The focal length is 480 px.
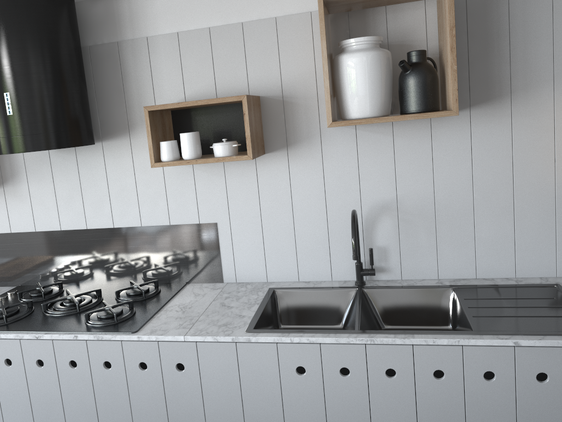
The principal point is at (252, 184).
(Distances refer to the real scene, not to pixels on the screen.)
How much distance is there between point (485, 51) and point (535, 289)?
37.7 inches

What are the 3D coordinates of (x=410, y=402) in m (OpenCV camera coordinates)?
(0.53, 0.73, 1.63)

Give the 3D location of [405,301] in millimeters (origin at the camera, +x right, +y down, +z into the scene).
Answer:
(640, 490, 2034)

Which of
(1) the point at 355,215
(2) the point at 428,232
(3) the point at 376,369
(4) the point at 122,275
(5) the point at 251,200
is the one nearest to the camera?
(3) the point at 376,369

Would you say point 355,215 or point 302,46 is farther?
point 302,46

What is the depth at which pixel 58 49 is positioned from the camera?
2.04m

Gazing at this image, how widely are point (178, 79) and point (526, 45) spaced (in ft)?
4.77

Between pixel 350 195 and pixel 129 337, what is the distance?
1.09 metres

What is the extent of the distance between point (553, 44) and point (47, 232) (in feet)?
8.07

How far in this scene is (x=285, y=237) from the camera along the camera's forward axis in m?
2.24

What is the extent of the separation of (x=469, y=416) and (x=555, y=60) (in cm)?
135

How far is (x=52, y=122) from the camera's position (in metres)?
2.03

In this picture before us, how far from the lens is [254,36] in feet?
6.99

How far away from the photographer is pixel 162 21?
2.23m

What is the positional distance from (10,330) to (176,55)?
1380 mm

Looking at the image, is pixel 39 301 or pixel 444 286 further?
pixel 39 301

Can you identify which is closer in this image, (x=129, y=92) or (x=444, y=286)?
(x=444, y=286)

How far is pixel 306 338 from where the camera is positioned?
168cm

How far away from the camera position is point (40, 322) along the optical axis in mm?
2059

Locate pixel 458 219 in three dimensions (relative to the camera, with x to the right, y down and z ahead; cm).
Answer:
(87, 15, 205)

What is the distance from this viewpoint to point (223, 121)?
2.22 metres

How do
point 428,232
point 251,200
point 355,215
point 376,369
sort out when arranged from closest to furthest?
1. point 376,369
2. point 355,215
3. point 428,232
4. point 251,200

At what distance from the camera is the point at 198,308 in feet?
6.74
